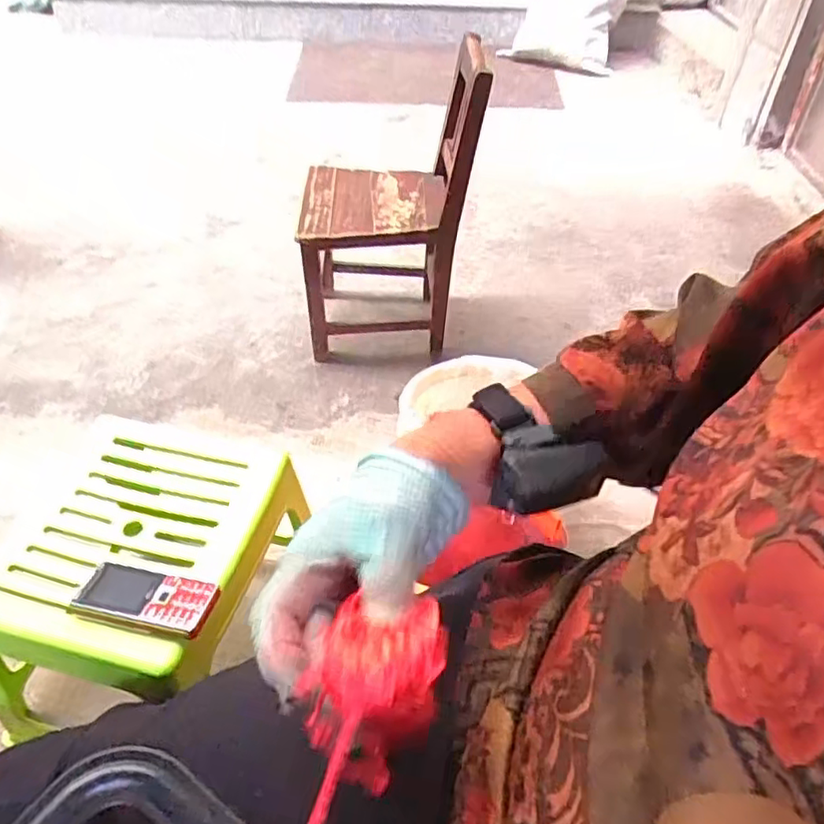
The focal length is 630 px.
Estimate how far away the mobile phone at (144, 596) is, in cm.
59.0
